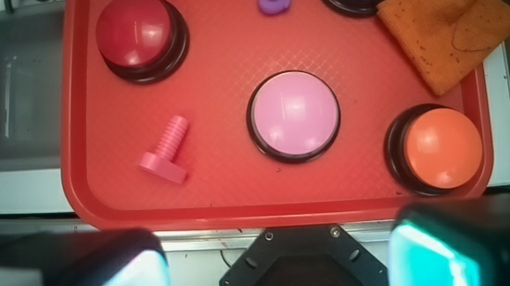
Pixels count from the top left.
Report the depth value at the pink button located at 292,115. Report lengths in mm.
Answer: 255 millimetres
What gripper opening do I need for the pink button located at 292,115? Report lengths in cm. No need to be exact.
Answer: 8 centimetres
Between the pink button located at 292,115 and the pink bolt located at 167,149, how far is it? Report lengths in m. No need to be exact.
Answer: 0.11 metres
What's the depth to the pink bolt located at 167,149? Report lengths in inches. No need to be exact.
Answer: 10 inches
